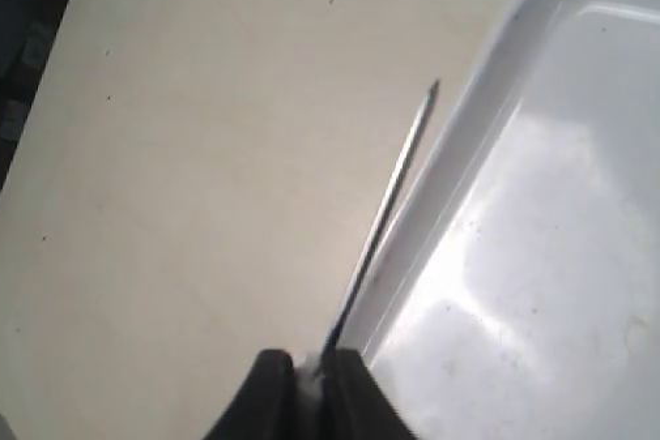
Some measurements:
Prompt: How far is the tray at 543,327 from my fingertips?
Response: About 106 millimetres straight-line.

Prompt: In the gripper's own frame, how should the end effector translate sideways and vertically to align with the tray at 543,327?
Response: Go 72 millimetres to the right and 27 millimetres down.

